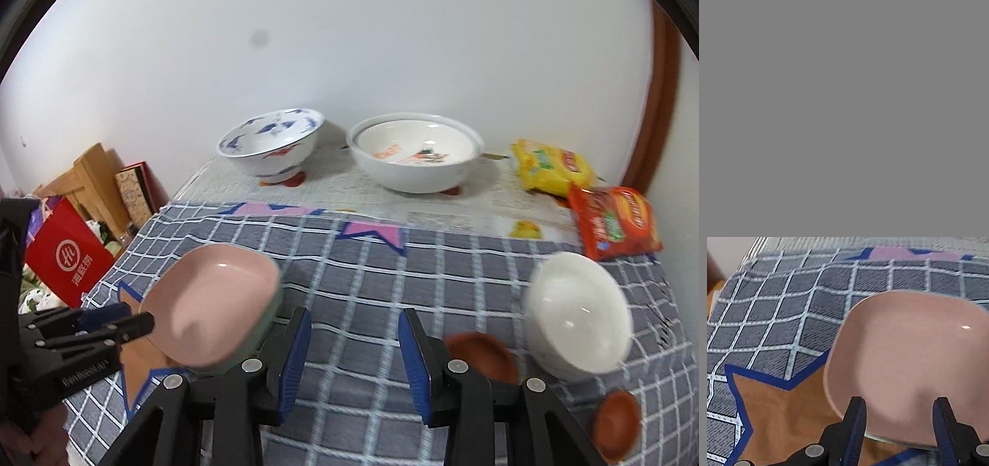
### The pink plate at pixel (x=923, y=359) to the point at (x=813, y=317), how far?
0.116 metres

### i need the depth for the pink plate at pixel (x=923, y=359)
0.204 metres

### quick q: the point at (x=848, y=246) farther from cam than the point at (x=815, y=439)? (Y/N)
Y

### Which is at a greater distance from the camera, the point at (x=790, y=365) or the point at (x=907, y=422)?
the point at (x=790, y=365)

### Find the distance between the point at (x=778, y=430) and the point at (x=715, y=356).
0.120 metres

